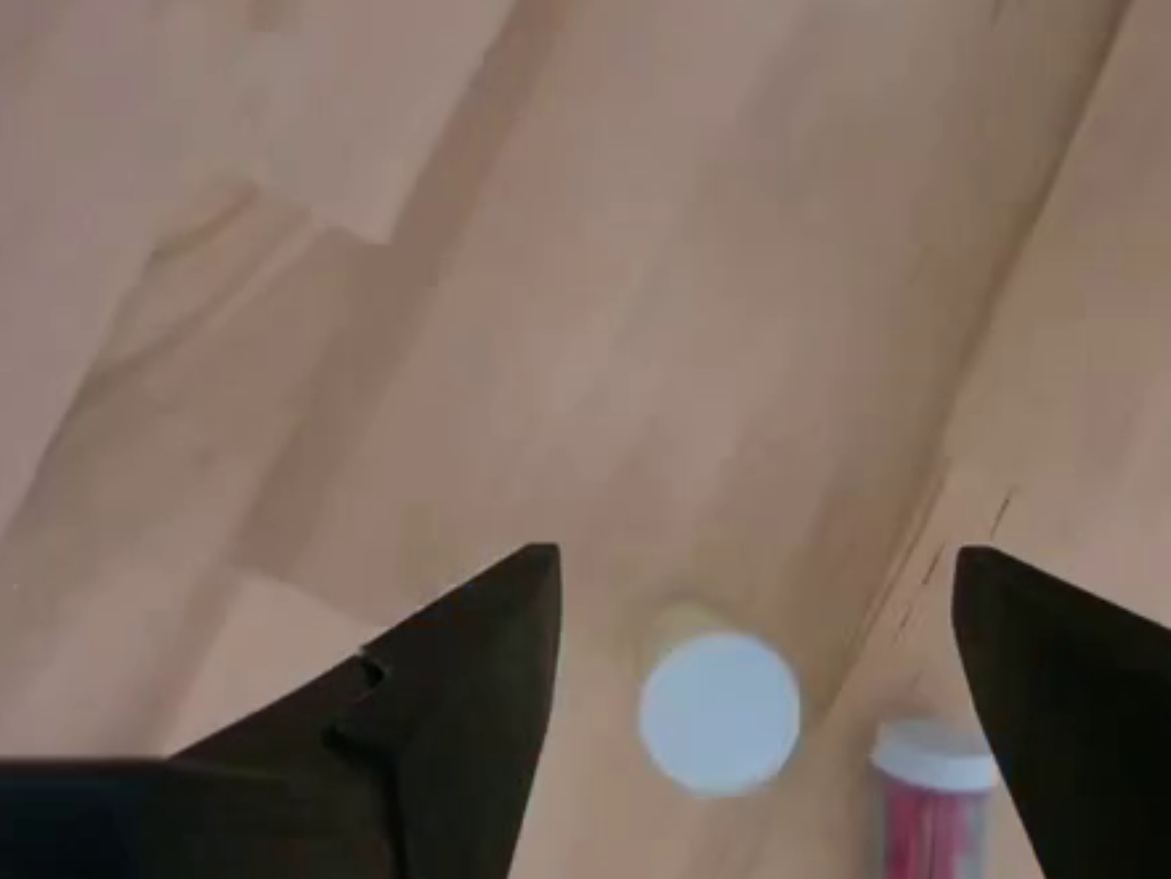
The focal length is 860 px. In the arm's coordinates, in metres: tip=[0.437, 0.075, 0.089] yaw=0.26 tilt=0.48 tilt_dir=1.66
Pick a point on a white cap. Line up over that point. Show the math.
White cap: pixel (720, 713)
Where the gripper would land: (701, 550)
Offset right in the image: about -0.003 m
Offset up in the image: about -0.023 m
Image right, in the arm's axes = (cos(yaw), sin(yaw)) = (cos(0.26), sin(0.26)) = (0.966, 0.257)
Image up, in the arm's axes = (-sin(yaw), cos(yaw)) = (-0.257, 0.966)
Move = offset right * image right + offset up * image up = -0.003 * (0.966, 0.257) + (-0.023) * (-0.257, 0.966) = (0.003, -0.023) m
Target = tip + move = (0.437, 0.075) + (0.003, -0.023) = (0.440, 0.052) m
Length of the move = sqrt(0.003^2 + (-0.023)^2) = 0.023 m
Lined up already (within 0.02 m)? 0.023 >= 0.02, so no
